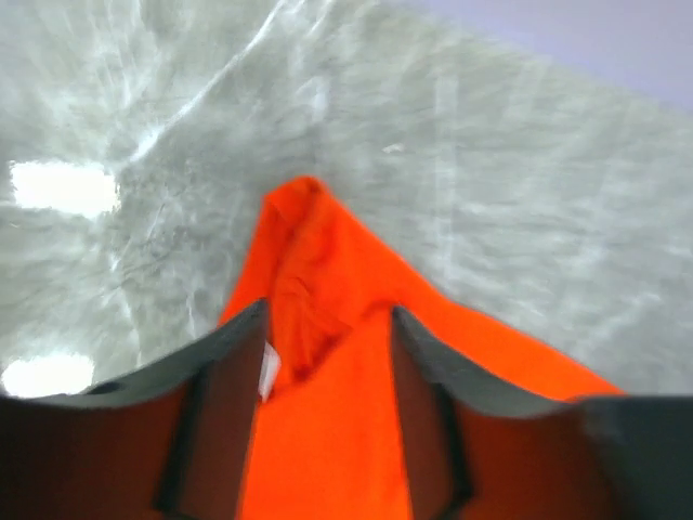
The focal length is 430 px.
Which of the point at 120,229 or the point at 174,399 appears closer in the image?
the point at 174,399

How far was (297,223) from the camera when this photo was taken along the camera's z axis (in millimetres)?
272

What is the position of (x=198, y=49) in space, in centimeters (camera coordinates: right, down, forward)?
(-8.2, -11.9, 23.4)

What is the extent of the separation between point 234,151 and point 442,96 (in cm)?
15.6

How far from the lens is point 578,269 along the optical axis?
40.0cm

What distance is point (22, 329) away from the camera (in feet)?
0.727

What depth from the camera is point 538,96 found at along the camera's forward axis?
0.344 m

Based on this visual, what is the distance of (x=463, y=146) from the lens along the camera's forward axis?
32.0 cm

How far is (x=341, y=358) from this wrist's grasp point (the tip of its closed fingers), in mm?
155

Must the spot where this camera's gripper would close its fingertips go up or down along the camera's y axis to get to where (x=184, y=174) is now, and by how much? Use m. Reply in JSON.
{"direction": "up", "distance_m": 0.068}

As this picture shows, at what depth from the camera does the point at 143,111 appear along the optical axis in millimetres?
228

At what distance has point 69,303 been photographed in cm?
22.9

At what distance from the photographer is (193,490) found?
0.079 meters

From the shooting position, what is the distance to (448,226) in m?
0.327

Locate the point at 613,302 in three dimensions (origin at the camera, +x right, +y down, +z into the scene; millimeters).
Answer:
(276, 41, 432)

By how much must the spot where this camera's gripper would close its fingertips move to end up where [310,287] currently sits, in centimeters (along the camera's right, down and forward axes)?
(-1.7, -0.1, 13.1)

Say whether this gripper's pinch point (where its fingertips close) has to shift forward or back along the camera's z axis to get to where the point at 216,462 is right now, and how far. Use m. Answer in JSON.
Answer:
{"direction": "back", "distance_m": 0.058}

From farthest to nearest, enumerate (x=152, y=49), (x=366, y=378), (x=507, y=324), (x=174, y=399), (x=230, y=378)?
(x=507, y=324) → (x=366, y=378) → (x=152, y=49) → (x=230, y=378) → (x=174, y=399)

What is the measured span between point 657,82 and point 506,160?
0.197 m

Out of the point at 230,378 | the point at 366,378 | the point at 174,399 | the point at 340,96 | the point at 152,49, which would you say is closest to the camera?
the point at 174,399

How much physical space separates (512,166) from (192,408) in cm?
33.2

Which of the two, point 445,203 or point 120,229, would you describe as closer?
point 120,229

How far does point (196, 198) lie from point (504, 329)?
0.902ft

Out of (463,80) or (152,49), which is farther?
(463,80)

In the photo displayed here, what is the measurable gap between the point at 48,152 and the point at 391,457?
30.1 centimetres

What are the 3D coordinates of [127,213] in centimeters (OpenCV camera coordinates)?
(-12.1, -2.7, 23.3)

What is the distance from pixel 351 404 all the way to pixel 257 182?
169 millimetres
